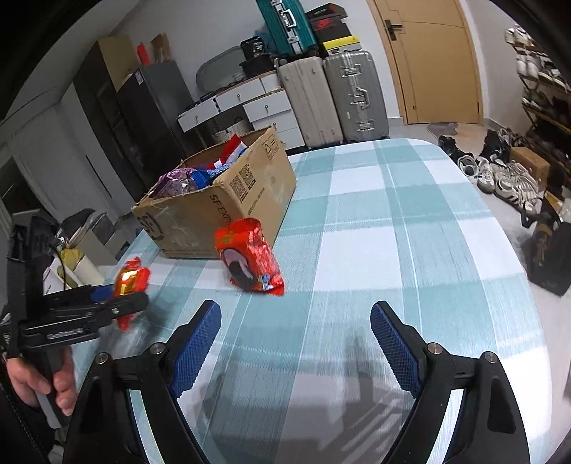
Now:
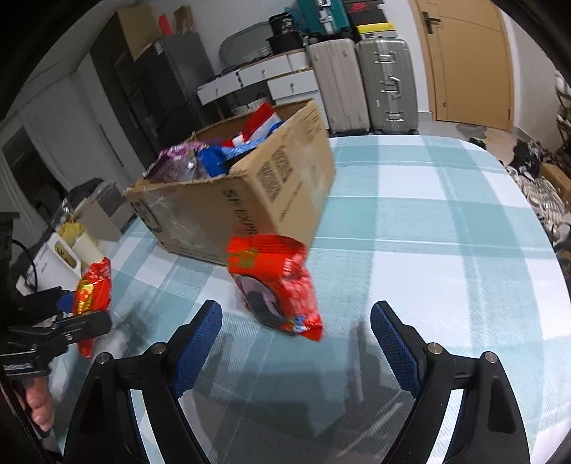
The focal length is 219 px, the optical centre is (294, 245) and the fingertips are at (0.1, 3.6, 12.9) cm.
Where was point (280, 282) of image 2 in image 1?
[248, 247]
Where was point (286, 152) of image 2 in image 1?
[250, 168]
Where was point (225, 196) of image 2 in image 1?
[211, 199]
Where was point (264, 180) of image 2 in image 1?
[235, 187]
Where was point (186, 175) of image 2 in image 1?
[181, 192]
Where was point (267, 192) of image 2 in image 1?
[238, 195]
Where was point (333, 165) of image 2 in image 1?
[294, 175]
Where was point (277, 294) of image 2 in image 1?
[247, 258]
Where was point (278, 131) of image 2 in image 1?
[244, 154]
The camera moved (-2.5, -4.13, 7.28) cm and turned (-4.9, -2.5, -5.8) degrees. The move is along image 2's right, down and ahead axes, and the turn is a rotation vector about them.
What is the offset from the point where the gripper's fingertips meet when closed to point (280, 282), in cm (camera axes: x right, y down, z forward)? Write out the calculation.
In image 1: (248, 247)
Lens distortion: small
Corrected for the turn = (248, 247) rotated by (4.9, 2.5, 5.8) degrees = (259, 224)
Disparity in y = 224 − 282 = -58 px
Pixels from centre = 224 − 245 = -21 px
Depth = (focal length × move down − pixels from centre × move ahead) / disparity = (219 × (-4.13) − (-21) × 7.28) / (-58) = (-904.47 − (-152.88)) / (-58) = -751.59 / (-58) = 13.0 cm
Right of the camera = (x − centre x) × depth / focal length = (280 − 294) × 13.0 / 219 = -0.8 cm
Down from the camera = (y − centre y) × depth / focal length = (282 − 245) × 13.0 / 219 = 2.2 cm
From the fingertips = (right, down, depth) − fingertips = (-0.8, 2.2, 13.0) − (0.1, 3.6, 12.9) = (-0.9, -1.4, 0.1) cm
Between the fingers? maybe
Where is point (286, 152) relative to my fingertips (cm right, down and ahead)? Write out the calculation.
In image 1: (250, 168)
Lens distortion: too large to triangulate
Estimated depth ≈ 17.2 cm
Right of the camera ≈ -0.7 cm
Down from the camera ≈ -7.8 cm
From the fingertips = (right, down, depth) − fingertips = (-0.7, -7.8, 17.2) − (0.1, 3.6, 12.9) = (-0.8, -11.4, 4.3) cm
Between the fingers? no
